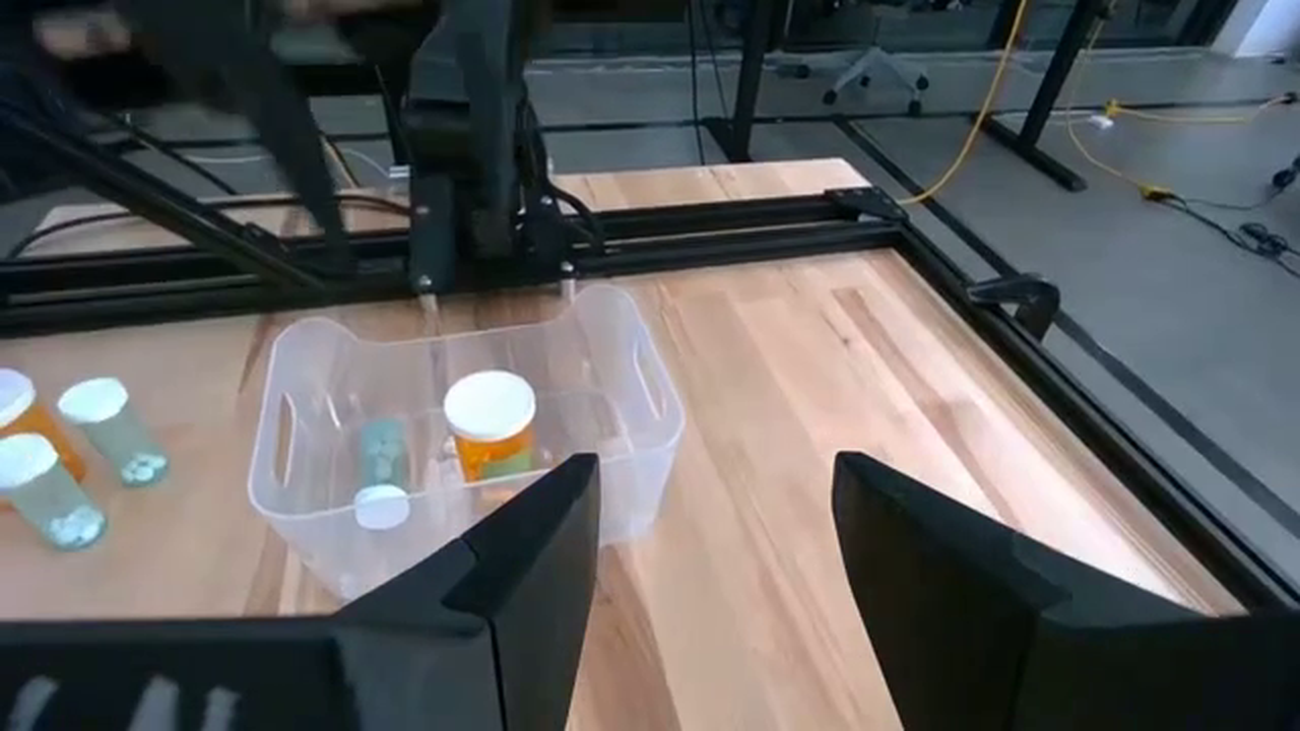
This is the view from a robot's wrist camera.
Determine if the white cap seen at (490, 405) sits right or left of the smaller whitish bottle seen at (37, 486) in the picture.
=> right
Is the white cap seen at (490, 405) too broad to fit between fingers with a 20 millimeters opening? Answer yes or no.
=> Yes.
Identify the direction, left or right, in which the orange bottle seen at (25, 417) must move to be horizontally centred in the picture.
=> right
